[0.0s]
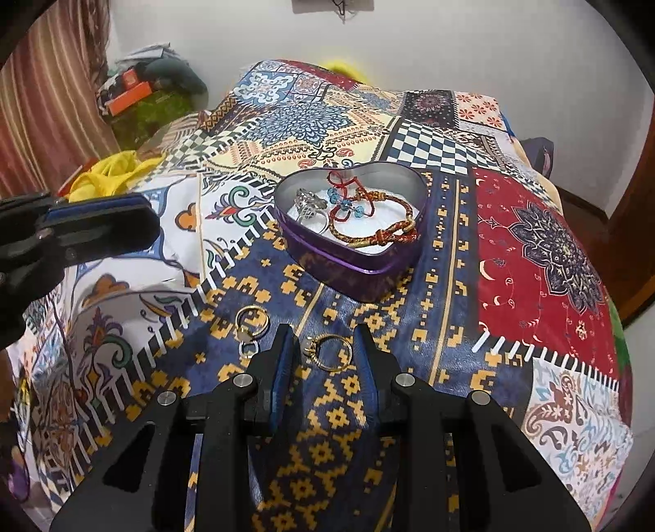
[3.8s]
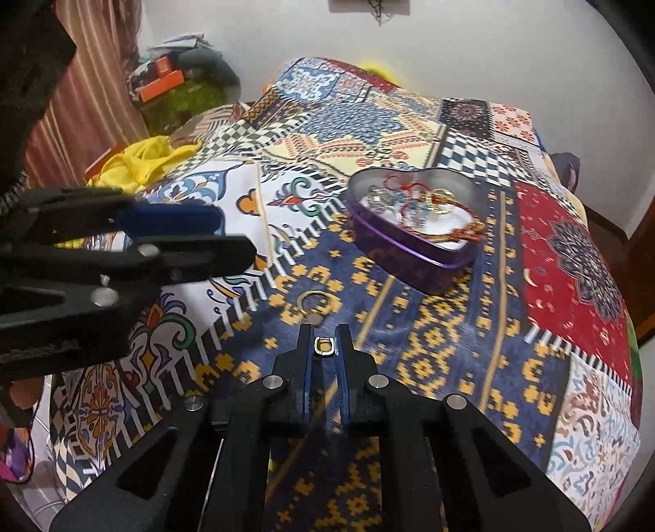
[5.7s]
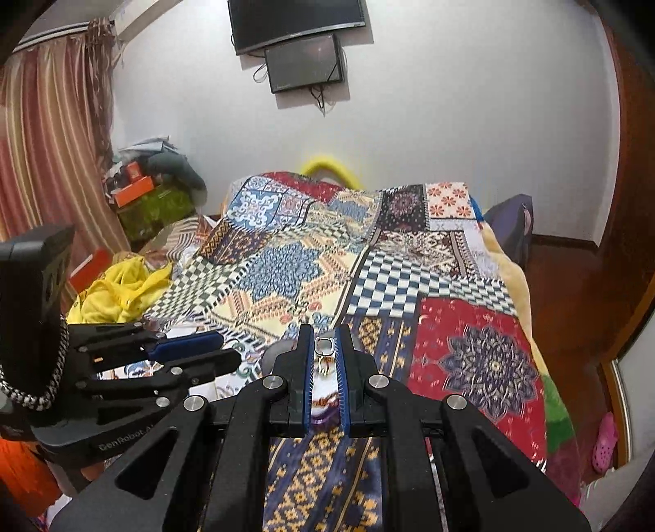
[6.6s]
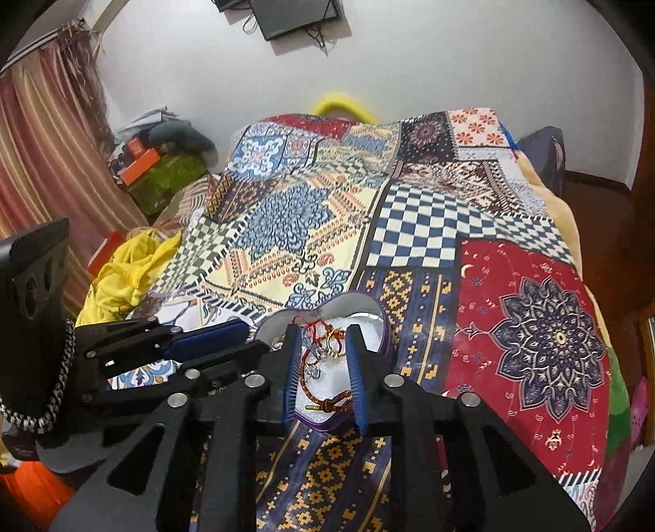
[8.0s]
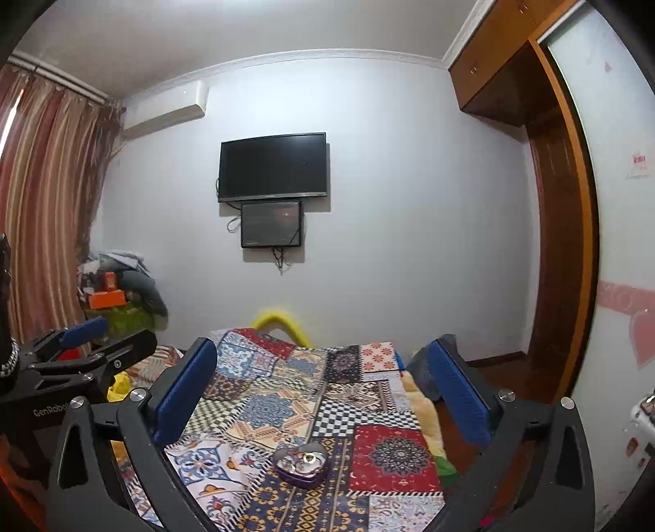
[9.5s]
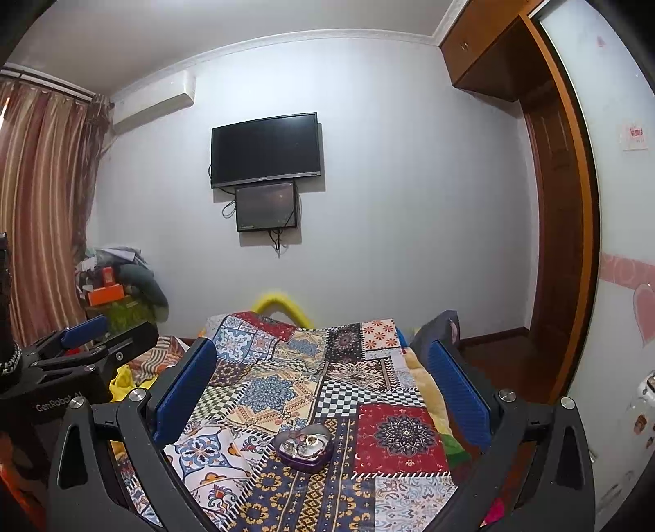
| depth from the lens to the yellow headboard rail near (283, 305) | 64.9 in |
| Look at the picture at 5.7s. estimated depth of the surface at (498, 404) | 6.4 in |
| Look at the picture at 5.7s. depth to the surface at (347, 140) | 49.4 in |
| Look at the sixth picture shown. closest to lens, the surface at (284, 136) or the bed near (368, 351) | the bed near (368, 351) |
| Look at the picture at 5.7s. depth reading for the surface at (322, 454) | 6.6 in |
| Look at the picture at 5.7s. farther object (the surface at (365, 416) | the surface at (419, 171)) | the surface at (419, 171) |
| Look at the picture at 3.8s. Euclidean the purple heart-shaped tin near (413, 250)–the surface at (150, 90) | 65.8 in |
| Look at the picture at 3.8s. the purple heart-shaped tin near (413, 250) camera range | 5.0 in |
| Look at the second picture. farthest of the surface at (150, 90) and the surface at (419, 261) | the surface at (150, 90) |
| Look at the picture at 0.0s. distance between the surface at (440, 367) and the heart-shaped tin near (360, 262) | 2.4 in |
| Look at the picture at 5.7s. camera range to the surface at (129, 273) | 23.7 in |
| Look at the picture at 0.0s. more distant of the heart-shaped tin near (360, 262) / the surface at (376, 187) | the surface at (376, 187) |
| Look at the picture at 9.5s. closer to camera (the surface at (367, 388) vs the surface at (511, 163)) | the surface at (367, 388) |
